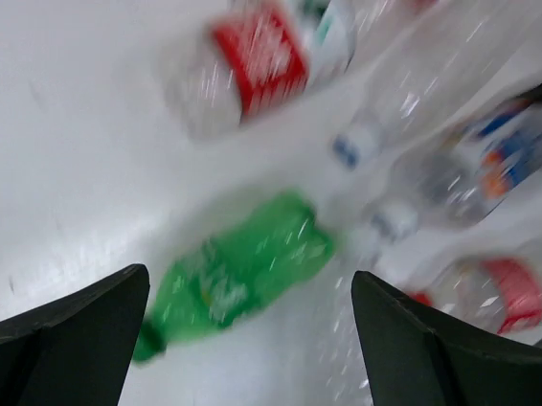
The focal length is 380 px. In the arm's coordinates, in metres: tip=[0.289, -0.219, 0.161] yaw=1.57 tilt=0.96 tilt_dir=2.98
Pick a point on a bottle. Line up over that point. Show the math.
Bottle: pixel (242, 267)
Going straight down, the gripper lands at: (222, 267)
Error right in the picture ≈ 0.013 m
Error up in the picture ≈ -0.001 m
Picture right, in the arm's axes = (cos(yaw), sin(yaw)) = (cos(1.57), sin(1.57)) = (0.001, 1.000)
Picture up, in the arm's axes = (-sin(yaw), cos(yaw)) = (-1.000, 0.001)
Move = error right × picture right + error up × picture up = 0.013 × (0.001, 1.000) + (-0.001) × (-1.000, 0.001) = (0.001, 0.013) m
Target = tip + move = (0.289, -0.219) + (0.001, 0.013) = (0.290, -0.206) m
Length of the move = √(0.001² + 0.013²) = 0.013 m
Lined up before the move (within 0.02 m)? 0.013 < 0.02, so yes
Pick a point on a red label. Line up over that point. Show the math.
Red label: pixel (258, 43)
Going straight down, the gripper lands at: (222, 267)
Error right in the picture ≈ 0.019 m
Error up in the picture ≈ 0.143 m
Picture right, in the arm's axes = (cos(yaw), sin(yaw)) = (cos(1.57), sin(1.57)) = (0.001, 1.000)
Picture up, in the arm's axes = (-sin(yaw), cos(yaw)) = (-1.000, 0.001)
Move = error right × picture right + error up × picture up = 0.019 × (0.001, 1.000) + 0.143 × (-1.000, 0.001) = (-0.143, 0.019) m
Target = tip + move = (0.289, -0.219) + (-0.143, 0.019) = (0.146, -0.200) m
Length of the move = √((-0.143)² + 0.019²) = 0.144 m
Lined up before the move (within 0.02 m)? 0.144 ≥ 0.02, so no
